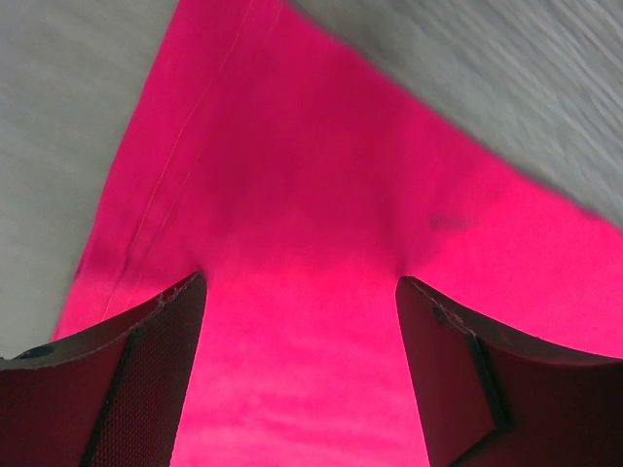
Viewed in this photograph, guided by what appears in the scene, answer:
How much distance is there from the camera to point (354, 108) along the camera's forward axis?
11.7 centimetres

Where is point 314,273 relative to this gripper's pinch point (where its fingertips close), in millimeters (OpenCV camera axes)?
(4, -3, 6)

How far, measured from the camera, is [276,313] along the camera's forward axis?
0.550ft

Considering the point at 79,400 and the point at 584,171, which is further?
the point at 584,171

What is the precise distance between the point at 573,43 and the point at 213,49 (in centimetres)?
10.3

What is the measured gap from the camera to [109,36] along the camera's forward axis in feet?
0.329

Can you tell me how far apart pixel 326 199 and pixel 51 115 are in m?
0.088

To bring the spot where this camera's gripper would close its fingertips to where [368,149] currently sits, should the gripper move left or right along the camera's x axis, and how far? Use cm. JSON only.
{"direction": "right", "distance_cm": 2.2}

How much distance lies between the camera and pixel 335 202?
13.6 centimetres

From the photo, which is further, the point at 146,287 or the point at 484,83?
the point at 146,287

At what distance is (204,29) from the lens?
0.101 metres

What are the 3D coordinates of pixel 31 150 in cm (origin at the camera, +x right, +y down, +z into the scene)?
(-8.7, -2.6, 11.7)

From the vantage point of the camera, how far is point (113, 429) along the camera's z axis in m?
0.077

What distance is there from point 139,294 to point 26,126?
0.072m

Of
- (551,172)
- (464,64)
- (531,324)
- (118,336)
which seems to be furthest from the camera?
(531,324)

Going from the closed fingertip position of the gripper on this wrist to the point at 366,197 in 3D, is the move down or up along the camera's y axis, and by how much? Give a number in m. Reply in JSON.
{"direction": "up", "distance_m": 0.032}

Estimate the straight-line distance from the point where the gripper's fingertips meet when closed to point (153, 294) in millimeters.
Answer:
63

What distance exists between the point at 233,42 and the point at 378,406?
194mm

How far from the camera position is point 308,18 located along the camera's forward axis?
3.99 inches

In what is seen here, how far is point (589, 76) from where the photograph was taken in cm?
11.6

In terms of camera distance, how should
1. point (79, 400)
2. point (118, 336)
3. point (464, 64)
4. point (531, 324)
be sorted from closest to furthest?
1. point (79, 400)
2. point (118, 336)
3. point (464, 64)
4. point (531, 324)

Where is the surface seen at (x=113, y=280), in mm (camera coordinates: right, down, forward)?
(-79, 18, 151)

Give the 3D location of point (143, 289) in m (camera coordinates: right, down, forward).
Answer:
(-0.068, 0.022, 0.154)

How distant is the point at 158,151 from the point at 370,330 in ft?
0.392

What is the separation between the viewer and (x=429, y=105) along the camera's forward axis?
118mm

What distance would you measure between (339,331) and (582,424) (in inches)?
4.97

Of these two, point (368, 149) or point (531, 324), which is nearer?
point (368, 149)
